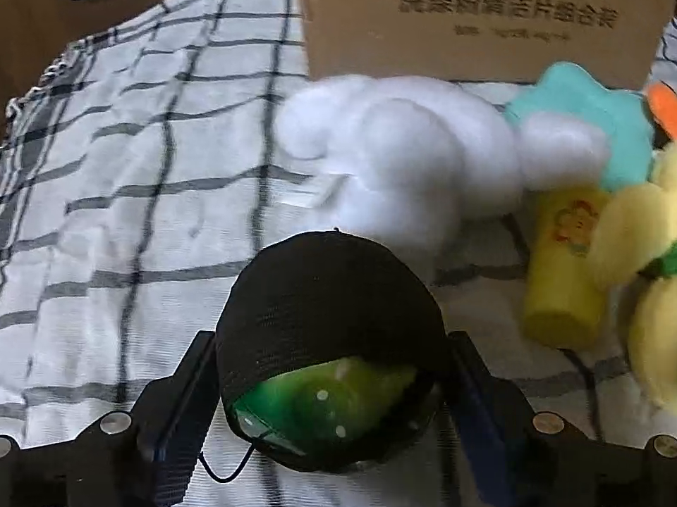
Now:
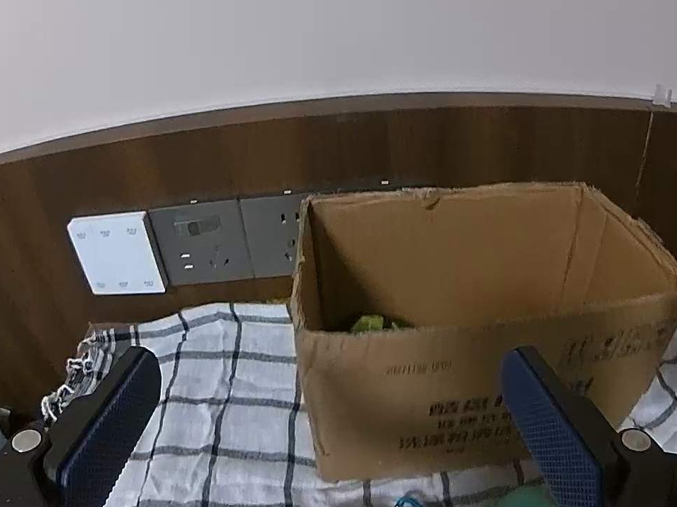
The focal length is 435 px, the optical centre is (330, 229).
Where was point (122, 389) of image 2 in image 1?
on the gripper
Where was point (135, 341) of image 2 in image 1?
[114, 38]
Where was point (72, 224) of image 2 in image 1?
out of view
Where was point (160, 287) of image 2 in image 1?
out of view
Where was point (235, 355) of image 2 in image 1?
[218, 16]
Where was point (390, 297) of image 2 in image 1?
out of view
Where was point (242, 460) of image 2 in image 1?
[218, 80]
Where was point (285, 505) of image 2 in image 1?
[264, 96]
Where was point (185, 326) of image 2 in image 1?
[167, 11]
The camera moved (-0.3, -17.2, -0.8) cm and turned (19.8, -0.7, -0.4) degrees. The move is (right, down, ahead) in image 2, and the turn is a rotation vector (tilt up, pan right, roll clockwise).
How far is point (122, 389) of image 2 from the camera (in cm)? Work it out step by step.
In image 1: it moves with the camera, so can't triangulate
Depth by eye ≈ 8.3 cm
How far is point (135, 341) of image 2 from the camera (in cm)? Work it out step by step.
In image 1: (114, 38)
Lens distortion: too large to triangulate
Depth by eye ≈ 40.7 cm
